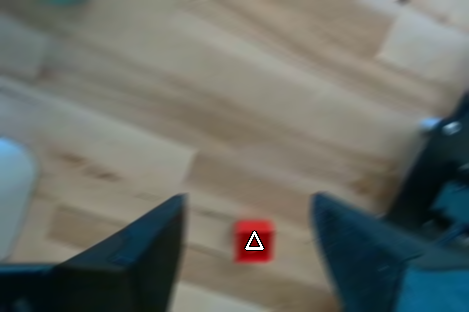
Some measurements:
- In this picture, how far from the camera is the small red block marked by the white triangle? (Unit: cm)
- around 25.2 cm
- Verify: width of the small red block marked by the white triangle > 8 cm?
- nope
